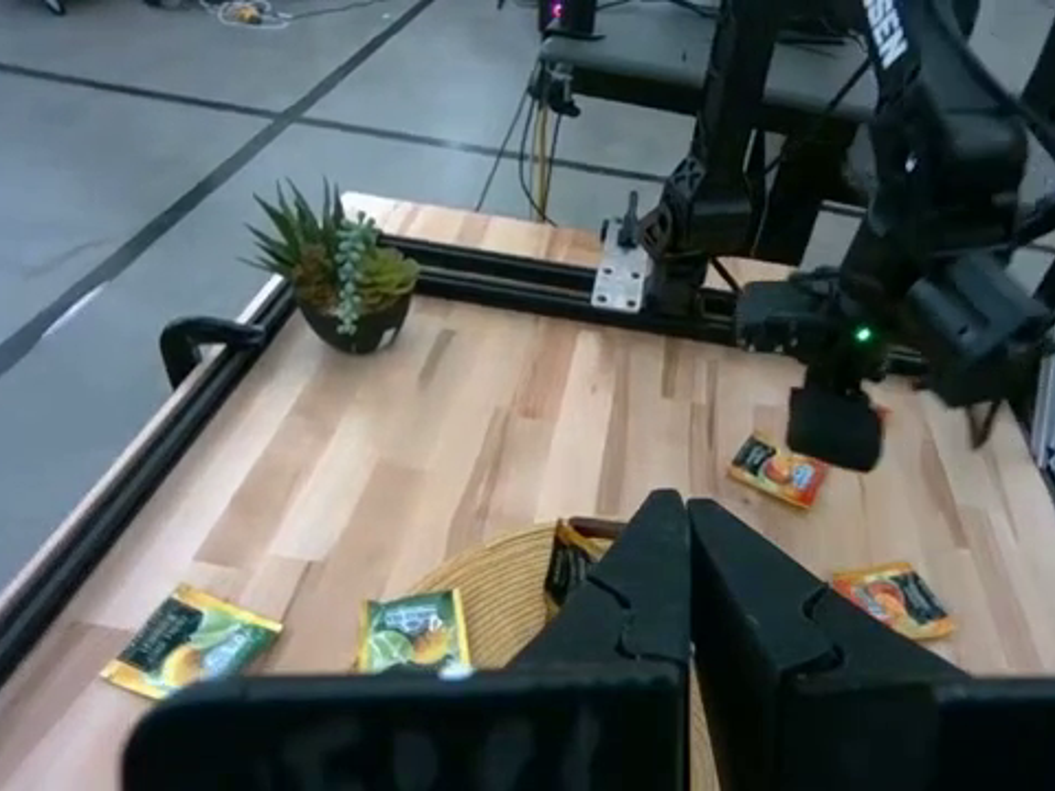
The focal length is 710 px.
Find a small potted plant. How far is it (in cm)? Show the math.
Pixel: (350, 275)
Endpoints: (295, 298), (373, 220)
Size in pixels = √((373 − 295)² + (298 − 220)²) = 110 px
Actual size ≈ 9.5 cm
Distance from the camera = focal length × actual size / size in pixels = 710 × 9.5 / 110 = 61.3 cm
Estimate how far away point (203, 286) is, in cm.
205.0
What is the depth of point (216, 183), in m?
2.469
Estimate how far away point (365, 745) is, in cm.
3.6
